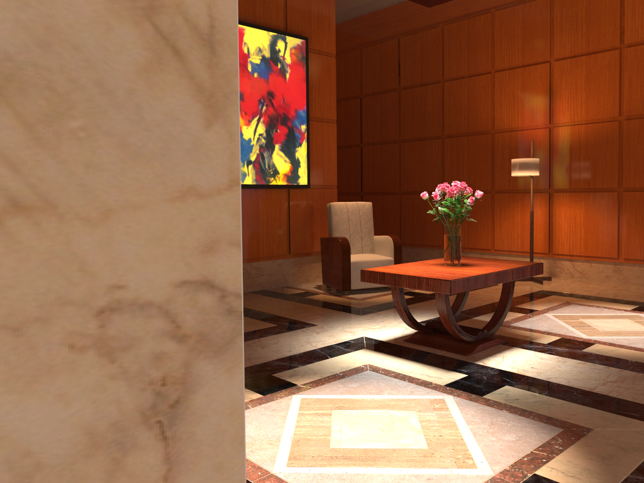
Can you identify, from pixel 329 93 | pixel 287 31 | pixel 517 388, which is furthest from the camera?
pixel 329 93

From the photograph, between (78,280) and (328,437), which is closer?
(78,280)

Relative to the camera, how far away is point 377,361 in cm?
347

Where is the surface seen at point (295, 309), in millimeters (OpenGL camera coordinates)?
(-246, -827, -5127)

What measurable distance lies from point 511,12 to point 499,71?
2.41 ft

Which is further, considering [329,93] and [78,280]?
[329,93]

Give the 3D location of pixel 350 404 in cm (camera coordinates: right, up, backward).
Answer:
(14, -92, -277)

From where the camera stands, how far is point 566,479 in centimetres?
202

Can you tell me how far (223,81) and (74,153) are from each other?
3.3 inches

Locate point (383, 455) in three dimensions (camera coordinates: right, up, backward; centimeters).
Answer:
(25, -94, -222)

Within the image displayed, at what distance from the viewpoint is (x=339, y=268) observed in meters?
5.85

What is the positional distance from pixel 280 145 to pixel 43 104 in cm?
603

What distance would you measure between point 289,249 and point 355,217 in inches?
33.5

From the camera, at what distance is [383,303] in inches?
211

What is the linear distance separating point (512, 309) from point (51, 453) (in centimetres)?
517

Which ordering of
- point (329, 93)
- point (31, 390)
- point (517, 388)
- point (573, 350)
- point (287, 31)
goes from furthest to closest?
point (329, 93), point (287, 31), point (573, 350), point (517, 388), point (31, 390)

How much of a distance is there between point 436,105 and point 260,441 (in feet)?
21.6

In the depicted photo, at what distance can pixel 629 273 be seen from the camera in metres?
6.31

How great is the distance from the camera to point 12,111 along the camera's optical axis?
0.22 meters

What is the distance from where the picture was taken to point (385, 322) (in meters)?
4.55

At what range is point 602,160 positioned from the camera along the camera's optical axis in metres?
6.43

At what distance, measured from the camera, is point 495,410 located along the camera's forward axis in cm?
266

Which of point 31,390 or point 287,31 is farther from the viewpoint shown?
point 287,31
